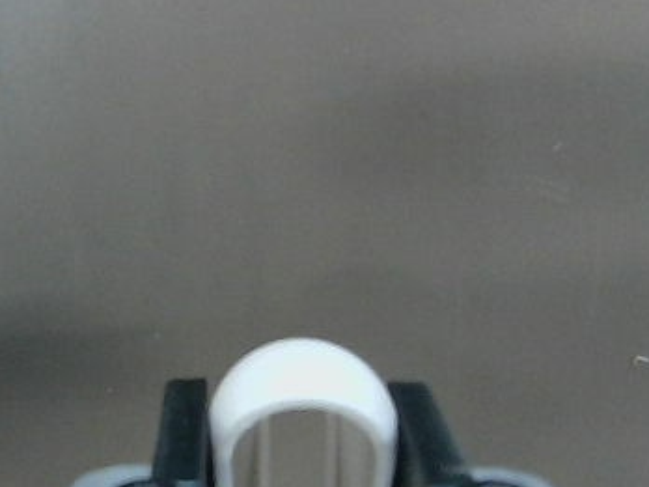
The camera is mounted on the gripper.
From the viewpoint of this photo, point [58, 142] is 8 in away.
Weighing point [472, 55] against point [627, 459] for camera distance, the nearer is point [472, 55].
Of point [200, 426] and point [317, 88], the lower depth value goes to point [200, 426].
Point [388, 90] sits 8 in from the camera.
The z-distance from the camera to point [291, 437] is 10 in.
